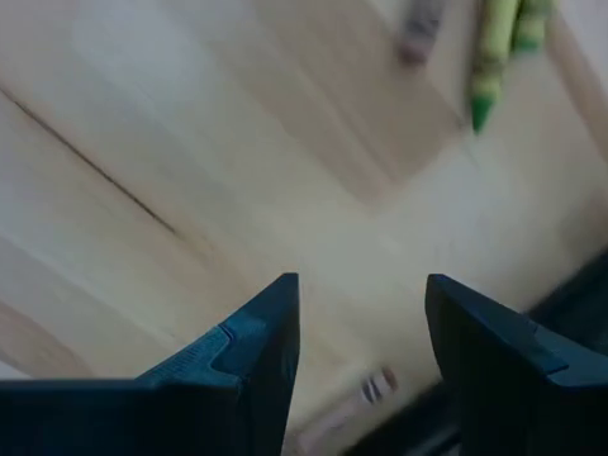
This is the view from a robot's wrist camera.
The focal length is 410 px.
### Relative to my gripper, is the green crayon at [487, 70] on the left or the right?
Right

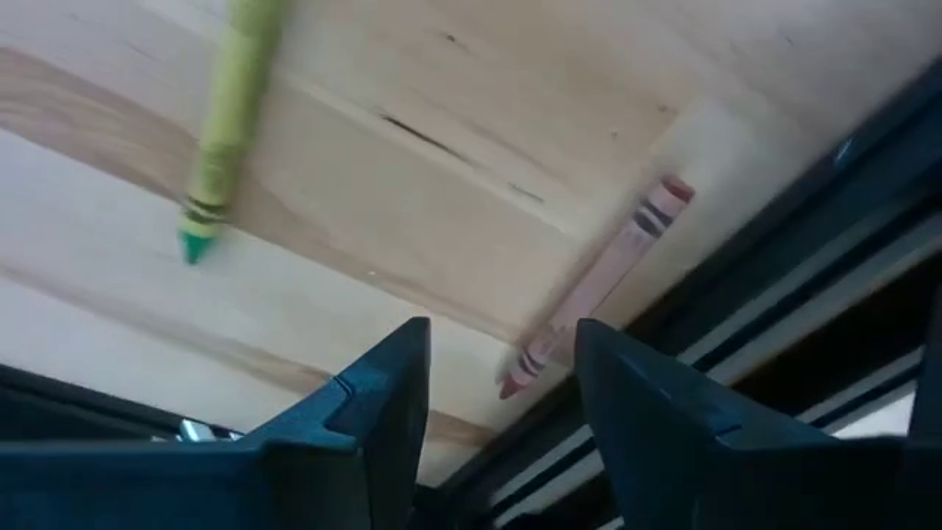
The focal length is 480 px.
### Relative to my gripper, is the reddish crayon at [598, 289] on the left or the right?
Right

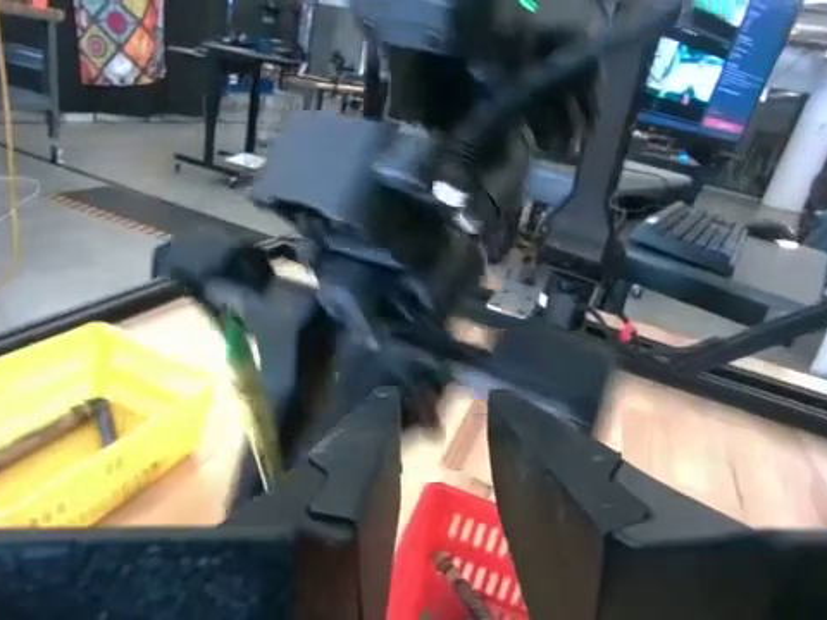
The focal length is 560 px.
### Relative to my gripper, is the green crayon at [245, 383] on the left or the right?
Left

